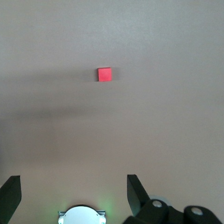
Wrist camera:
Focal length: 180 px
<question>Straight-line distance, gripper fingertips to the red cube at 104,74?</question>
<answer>Roughly 38.2cm.</answer>
